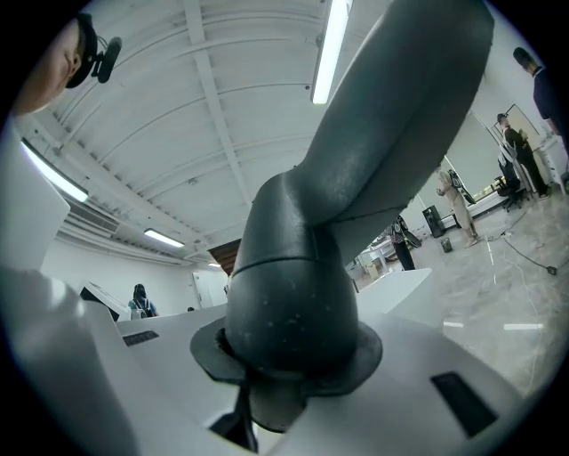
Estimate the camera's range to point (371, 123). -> The camera is 7.5cm from point (371, 123).
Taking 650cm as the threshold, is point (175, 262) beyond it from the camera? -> no
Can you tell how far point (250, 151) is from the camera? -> It's roughly 180.5cm from the lens.
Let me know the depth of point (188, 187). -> That's 186.5cm.
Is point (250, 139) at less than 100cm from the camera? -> no
